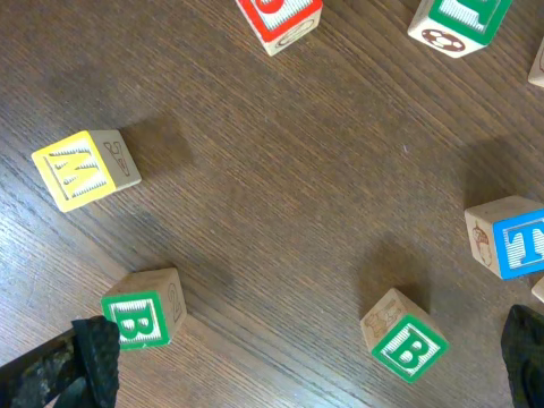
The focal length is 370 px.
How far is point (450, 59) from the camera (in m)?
0.189
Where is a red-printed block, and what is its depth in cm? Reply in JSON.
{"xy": [282, 18], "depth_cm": 15.6}
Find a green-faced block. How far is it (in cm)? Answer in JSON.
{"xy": [406, 341], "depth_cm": 18.7}
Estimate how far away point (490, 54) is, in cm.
18.9
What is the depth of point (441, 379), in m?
0.226
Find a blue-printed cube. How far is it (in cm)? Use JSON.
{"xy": [511, 224], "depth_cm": 17.4}
